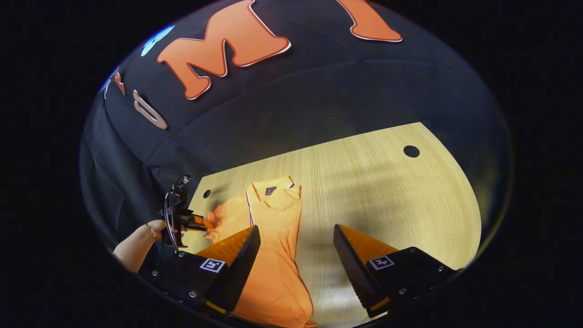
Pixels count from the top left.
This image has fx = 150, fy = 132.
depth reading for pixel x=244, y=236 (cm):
12
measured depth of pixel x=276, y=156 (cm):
59
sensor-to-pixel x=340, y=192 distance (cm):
35
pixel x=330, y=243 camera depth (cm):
27
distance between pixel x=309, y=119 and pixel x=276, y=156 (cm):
23
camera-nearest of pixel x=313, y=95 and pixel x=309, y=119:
pixel x=313, y=95
